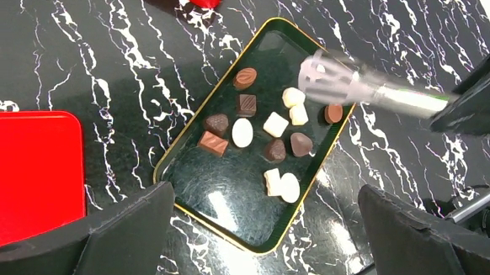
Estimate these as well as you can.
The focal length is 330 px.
lateral correction for the red lid seen at (42, 163): left
lateral correction for the chocolate seen at (301, 144): right
lateral correction for the black gold-rimmed tray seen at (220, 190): left
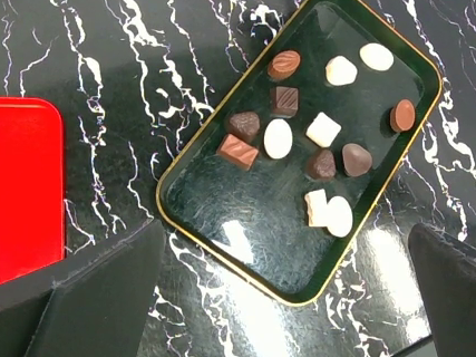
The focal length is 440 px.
lateral correction for the chocolate seen at (240, 153): left
lateral correction for the black gold-rimmed tray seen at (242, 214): left
